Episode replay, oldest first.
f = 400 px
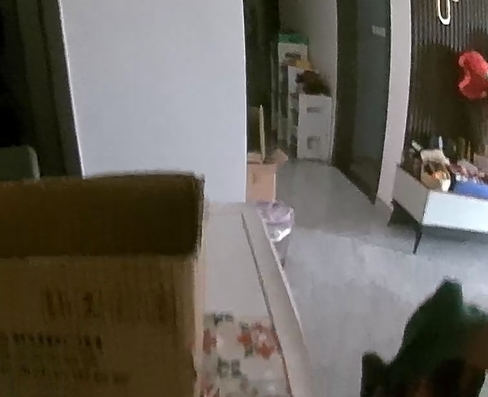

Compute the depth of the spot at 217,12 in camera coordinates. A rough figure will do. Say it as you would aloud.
one hundred twenty-six centimetres
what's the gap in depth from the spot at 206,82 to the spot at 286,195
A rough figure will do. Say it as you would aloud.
one hundred forty-seven centimetres
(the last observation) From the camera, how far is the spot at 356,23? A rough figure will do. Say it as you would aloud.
three hundred six centimetres
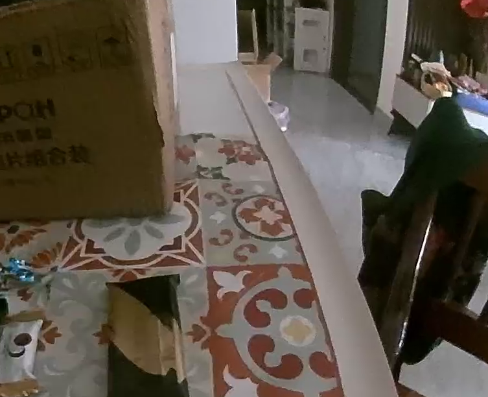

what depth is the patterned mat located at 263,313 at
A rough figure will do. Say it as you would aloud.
twenty-one centimetres
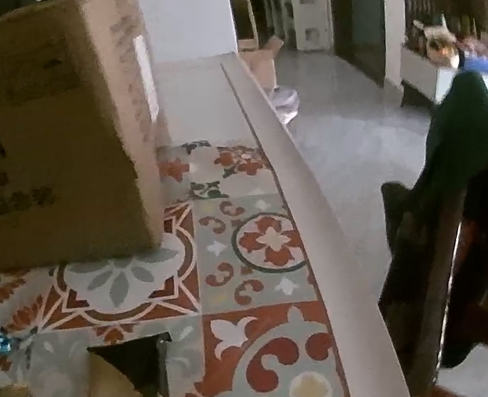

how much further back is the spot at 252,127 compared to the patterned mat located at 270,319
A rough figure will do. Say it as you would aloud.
eighteen centimetres
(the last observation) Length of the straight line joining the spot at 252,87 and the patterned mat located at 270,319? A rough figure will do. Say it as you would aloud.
thirty-three centimetres
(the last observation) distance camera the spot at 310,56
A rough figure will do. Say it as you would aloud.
three hundred twenty-five centimetres
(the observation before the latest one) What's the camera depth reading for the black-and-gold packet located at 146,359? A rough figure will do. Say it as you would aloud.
sixteen centimetres
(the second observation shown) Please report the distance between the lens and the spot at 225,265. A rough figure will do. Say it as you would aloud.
twenty-four centimetres
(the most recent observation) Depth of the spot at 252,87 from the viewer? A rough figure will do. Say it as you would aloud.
forty-six centimetres
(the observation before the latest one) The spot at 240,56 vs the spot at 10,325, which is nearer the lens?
the spot at 10,325
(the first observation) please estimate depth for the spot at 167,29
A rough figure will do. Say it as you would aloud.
one hundred twenty-six centimetres
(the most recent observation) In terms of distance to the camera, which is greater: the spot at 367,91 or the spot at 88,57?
the spot at 367,91
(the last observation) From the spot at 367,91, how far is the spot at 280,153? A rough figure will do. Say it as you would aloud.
two hundred forty-eight centimetres
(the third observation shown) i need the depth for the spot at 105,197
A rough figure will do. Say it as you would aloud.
twenty centimetres
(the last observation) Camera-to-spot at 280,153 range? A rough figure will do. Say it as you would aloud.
thirty-two centimetres
